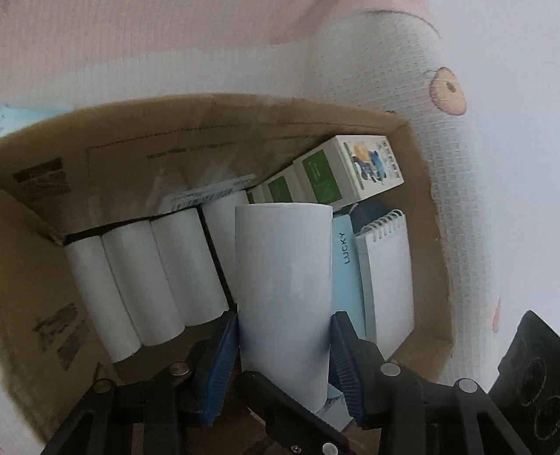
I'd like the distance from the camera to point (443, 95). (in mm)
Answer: 218 mm
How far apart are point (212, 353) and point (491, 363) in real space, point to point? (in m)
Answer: 0.351 m
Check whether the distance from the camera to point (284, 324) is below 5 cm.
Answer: No
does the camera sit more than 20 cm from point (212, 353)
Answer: No
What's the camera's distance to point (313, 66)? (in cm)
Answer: 31.4 cm
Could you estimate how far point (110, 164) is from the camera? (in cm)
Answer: 9.3 cm
